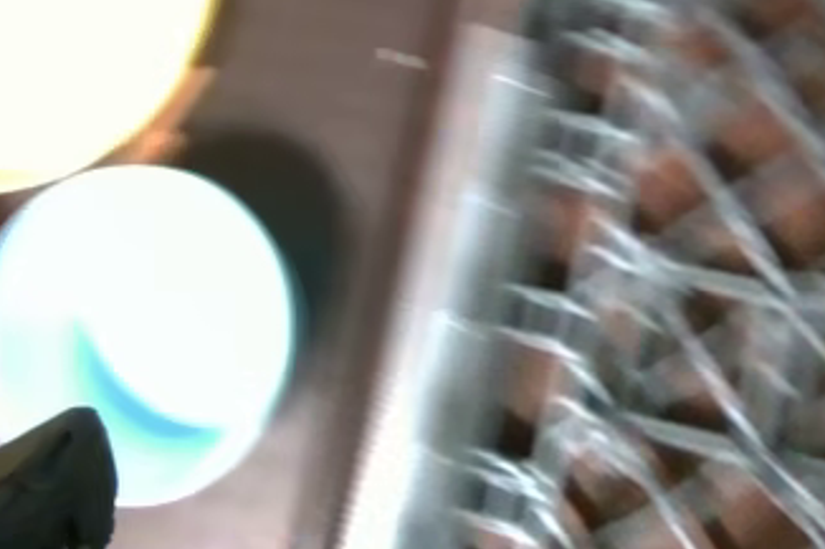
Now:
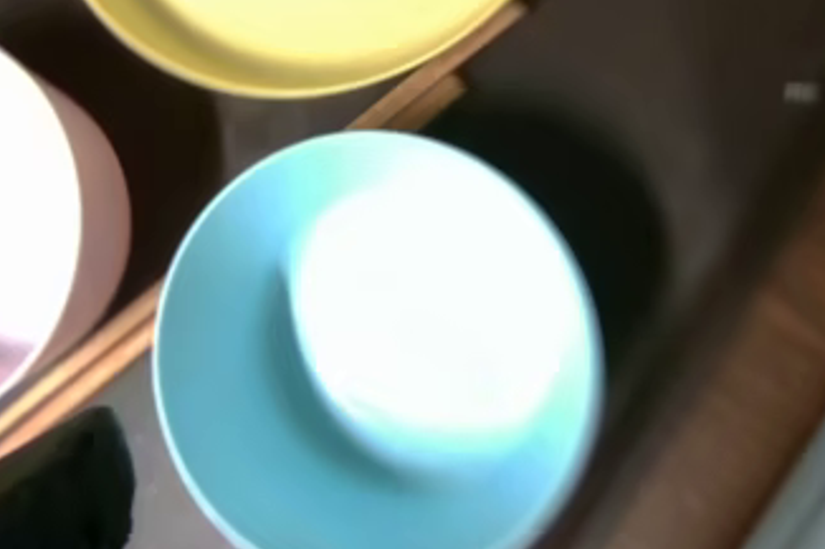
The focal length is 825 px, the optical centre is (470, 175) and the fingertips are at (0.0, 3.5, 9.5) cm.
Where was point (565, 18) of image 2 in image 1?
[243, 67]
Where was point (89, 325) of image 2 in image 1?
out of view
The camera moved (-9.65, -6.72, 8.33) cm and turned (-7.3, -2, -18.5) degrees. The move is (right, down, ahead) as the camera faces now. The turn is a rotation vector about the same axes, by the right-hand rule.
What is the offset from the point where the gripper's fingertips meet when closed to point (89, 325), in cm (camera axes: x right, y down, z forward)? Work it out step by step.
In image 1: out of view, so can't triangulate
Depth by eye: about 27.2 cm
Right of the camera = (x - centre x) * depth / focal length = (89 - 470) * 27.2 / 825 = -12.6 cm
Down from the camera = (y - centre y) * depth / focal length = (325 - 175) * 27.2 / 825 = 4.9 cm
Offset = (right, down, depth) - fingertips = (-12.6, 4.9, 27.2) - (0.0, 3.5, 9.5) = (-12.6, 1.4, 17.7) cm
Would the fingertips close on that exact spot? no
